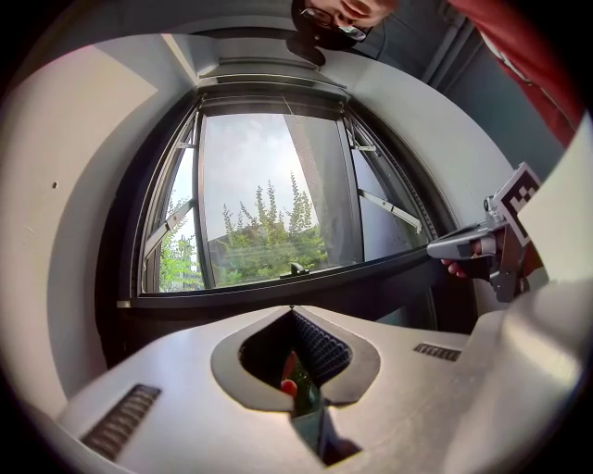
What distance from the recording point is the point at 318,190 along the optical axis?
59.6 cm

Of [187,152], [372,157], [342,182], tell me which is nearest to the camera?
[187,152]

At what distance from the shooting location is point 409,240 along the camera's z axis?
411 mm

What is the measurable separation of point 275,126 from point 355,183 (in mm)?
450

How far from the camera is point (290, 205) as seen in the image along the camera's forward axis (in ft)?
1.859

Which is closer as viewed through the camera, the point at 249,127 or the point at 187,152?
the point at 187,152

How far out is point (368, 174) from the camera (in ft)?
1.780

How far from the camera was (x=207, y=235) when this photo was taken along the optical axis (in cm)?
46.9

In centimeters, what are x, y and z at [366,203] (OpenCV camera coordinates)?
(31.6, -15.3, 56.9)

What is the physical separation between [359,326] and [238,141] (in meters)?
0.680

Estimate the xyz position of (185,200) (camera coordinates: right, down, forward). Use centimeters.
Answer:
(-35.9, -12.4, 38.5)

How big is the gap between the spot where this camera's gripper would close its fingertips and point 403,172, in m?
0.487

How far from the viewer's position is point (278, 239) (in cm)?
56.1

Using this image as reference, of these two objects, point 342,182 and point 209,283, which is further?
point 342,182

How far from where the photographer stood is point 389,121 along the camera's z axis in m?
0.389

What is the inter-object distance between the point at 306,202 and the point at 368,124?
42.8cm

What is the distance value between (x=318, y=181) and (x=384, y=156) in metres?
0.289

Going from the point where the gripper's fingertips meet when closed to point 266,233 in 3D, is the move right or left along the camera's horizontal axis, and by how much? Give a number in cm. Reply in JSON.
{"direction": "left", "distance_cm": 12.0}

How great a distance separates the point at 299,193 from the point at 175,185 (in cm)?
45.2

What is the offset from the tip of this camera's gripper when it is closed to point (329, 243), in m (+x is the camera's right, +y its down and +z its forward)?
(0.149, -0.029, 0.513)

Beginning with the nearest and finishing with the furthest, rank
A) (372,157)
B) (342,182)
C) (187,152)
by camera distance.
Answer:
(187,152) < (372,157) < (342,182)

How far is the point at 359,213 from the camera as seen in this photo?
0.597 m

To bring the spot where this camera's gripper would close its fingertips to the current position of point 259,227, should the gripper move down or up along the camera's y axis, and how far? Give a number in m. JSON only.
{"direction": "up", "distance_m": 0.094}

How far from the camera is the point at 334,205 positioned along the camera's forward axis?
62.2 centimetres

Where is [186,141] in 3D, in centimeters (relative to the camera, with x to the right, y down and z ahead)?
(-37.6, -33.7, 35.6)

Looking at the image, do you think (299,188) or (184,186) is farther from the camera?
(299,188)

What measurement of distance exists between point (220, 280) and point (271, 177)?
46.6cm
